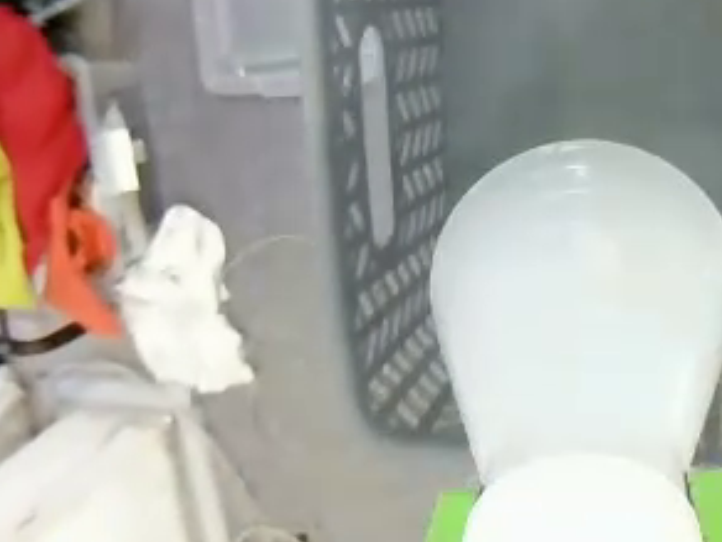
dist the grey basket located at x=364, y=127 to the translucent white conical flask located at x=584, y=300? Just about 6.6 inches.
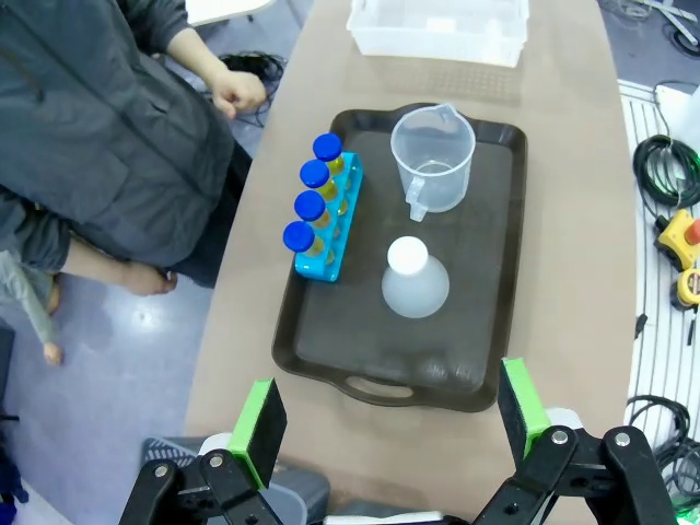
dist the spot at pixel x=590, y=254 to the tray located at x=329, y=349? Just about 14.6 inches.
